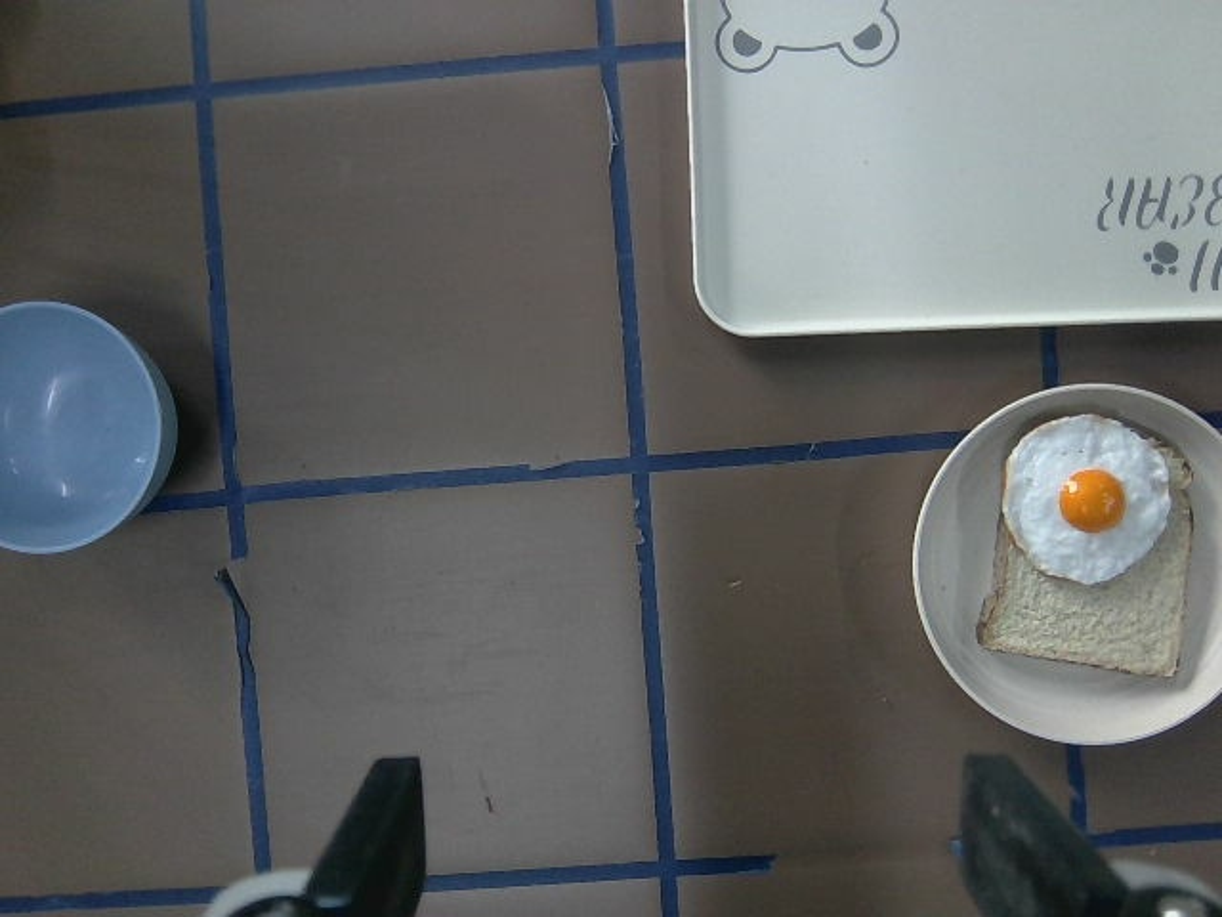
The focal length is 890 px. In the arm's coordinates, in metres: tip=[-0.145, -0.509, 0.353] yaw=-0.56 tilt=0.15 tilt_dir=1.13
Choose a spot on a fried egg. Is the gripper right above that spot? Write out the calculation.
Fried egg: at (1089, 495)
Spot straight below the gripper: (654, 579)
Gap right in the image: about 0.233 m
Gap up in the image: about 0.044 m
Image right, in the arm's axes = (cos(yaw), sin(yaw)) = (cos(-0.56), sin(-0.56)) = (0.847, -0.531)
Image up, in the arm's axes = (-sin(yaw), cos(yaw)) = (0.531, 0.847)
Move = gap right * image right + gap up * image up = 0.233 * (0.847, -0.531) + 0.044 * (0.531, 0.847) = (0.221, -0.086) m
Goal = tip + move = (-0.145, -0.509) + (0.221, -0.086) = (0.076, -0.595) m
Length of the move = sqrt(0.221^2 + (-0.086)^2) = 0.237 m
Lined up (within 0.02 m)? 0.237 >= 0.02, so no
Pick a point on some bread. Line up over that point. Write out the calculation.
Bread: at (1121, 625)
Spot straight below the gripper: (654, 579)
Gap right in the image: about 0.258 m
Gap up in the image: about -0.029 m
Image right, in the arm's axes = (cos(yaw), sin(yaw)) = (cos(-0.56), sin(-0.56)) = (0.847, -0.531)
Image up, in the arm's axes = (-sin(yaw), cos(yaw)) = (0.531, 0.847)
Move = gap right * image right + gap up * image up = 0.258 * (0.847, -0.531) + (-0.029) * (0.531, 0.847) = (0.203, -0.162) m
Goal = tip + move = (-0.145, -0.509) + (0.203, -0.162) = (0.058, -0.671) m
Length of the move = sqrt(0.203^2 + (-0.162)^2) = 0.260 m
Lined up before the move (within 0.02 m)? 0.260 >= 0.02, so no
